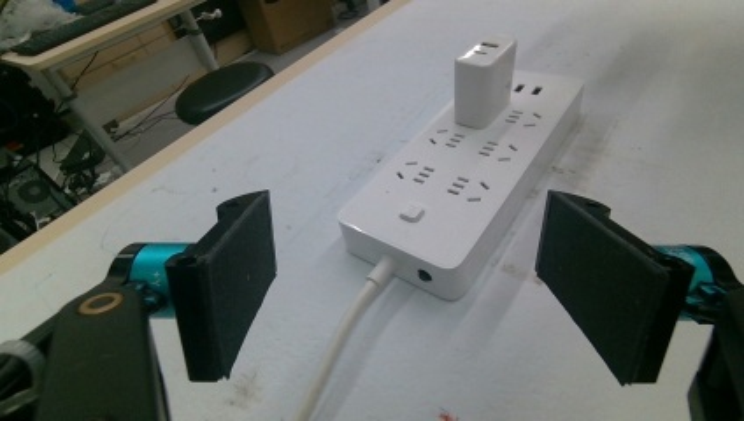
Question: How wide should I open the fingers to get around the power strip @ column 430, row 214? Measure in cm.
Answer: 8.8 cm

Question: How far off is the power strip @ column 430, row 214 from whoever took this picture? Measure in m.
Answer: 0.224 m

